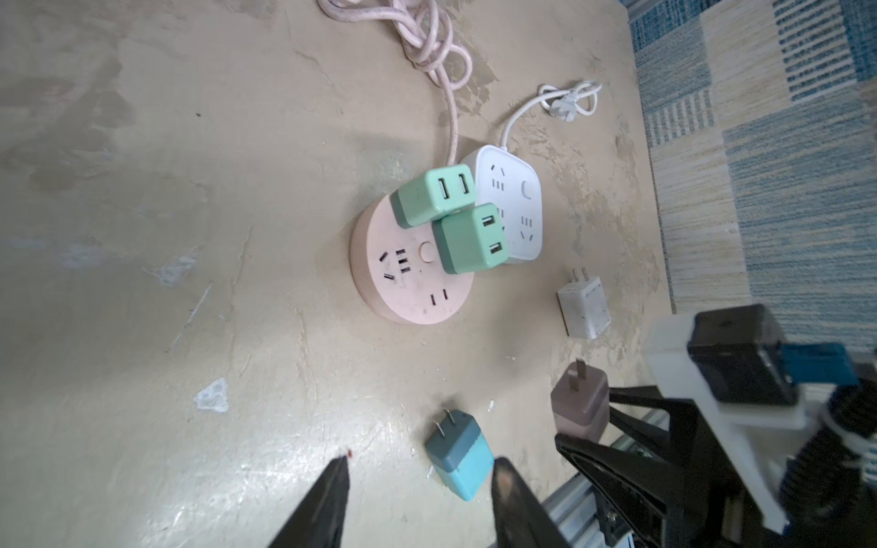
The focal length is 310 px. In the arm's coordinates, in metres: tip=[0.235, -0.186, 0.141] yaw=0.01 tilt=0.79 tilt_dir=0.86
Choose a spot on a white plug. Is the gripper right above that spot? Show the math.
White plug: pixel (584, 307)
Going straight down, the gripper lands at: (306, 364)
Offset right in the picture ≈ 0.299 m
Offset up in the picture ≈ 0.030 m
Picture right, in the arm's axes = (cos(yaw), sin(yaw)) = (cos(0.01), sin(0.01)) = (1.000, 0.010)
Picture up, in the arm's axes = (-sin(yaw), cos(yaw)) = (-0.010, 1.000)
Move = offset right × picture right + offset up × picture up = 0.299 × (1.000, 0.010) + 0.030 × (-0.010, 1.000) = (0.299, 0.033) m
Target = tip + move = (0.235, -0.186) + (0.299, 0.033) = (0.534, -0.153) m
Distance to move = √(0.299² + 0.033²) = 0.301 m
Lined up (within 0.02 m)? 0.301 ≥ 0.02, so no
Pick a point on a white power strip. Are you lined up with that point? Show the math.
White power strip: pixel (517, 204)
Going straight down, the gripper lands at: (306, 364)
Offset right in the picture ≈ 0.188 m
Offset up in the picture ≈ 0.125 m
Picture right, in the arm's axes = (cos(yaw), sin(yaw)) = (cos(0.01), sin(0.01)) = (1.000, 0.010)
Picture up, in the arm's axes = (-sin(yaw), cos(yaw)) = (-0.010, 1.000)
Move = offset right × picture right + offset up × picture up = 0.188 × (1.000, 0.010) + 0.125 × (-0.010, 1.000) = (0.187, 0.127) m
Target = tip + move = (0.235, -0.186) + (0.187, 0.127) = (0.422, -0.059) m
Distance to move = √(0.187² + 0.127²) = 0.226 m
Lined up (within 0.02 m)? 0.226 ≥ 0.02, so no
